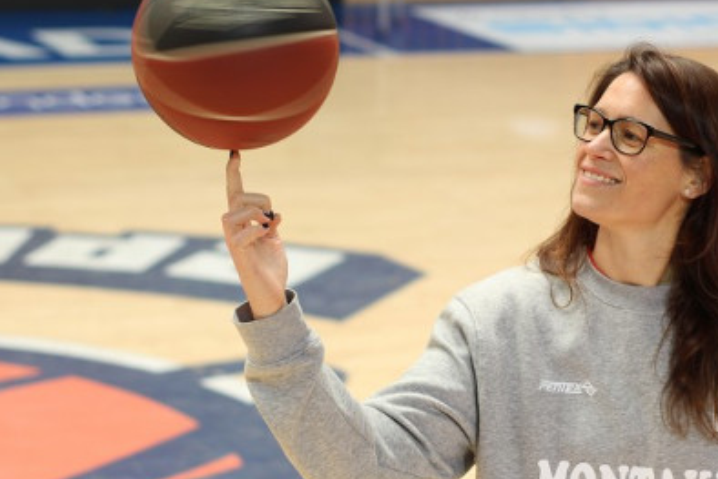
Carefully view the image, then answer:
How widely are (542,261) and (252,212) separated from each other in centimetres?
50

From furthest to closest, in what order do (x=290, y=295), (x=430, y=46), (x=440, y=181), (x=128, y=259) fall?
(x=430, y=46), (x=440, y=181), (x=128, y=259), (x=290, y=295)

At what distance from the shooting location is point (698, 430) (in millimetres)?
2398

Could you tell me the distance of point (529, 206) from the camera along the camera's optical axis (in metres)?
7.75

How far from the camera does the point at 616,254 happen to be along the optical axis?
8.28 ft

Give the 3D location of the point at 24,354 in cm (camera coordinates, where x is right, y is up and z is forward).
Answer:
(-108, -37, 581)

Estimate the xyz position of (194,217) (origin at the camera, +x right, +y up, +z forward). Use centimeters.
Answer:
(-69, 9, 748)

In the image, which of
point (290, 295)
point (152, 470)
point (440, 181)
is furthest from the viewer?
point (440, 181)

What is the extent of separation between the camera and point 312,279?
664cm

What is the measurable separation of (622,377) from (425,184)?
5723 millimetres

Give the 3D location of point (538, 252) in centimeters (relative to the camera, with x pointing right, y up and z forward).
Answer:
(26, -2, 259)

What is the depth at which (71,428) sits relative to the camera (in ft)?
16.9

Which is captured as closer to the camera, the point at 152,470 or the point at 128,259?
the point at 152,470

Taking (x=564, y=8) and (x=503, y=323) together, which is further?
(x=564, y=8)

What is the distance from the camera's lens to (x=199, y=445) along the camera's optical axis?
16.5 ft

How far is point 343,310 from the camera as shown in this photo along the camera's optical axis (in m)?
6.25

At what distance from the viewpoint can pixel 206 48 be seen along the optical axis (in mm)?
2377

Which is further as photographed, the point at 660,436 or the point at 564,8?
the point at 564,8

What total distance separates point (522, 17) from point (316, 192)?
19.9ft

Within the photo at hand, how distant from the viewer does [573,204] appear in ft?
8.19

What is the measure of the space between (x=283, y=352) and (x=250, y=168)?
627 centimetres

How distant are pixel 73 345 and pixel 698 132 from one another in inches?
148

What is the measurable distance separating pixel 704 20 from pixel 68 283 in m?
7.86
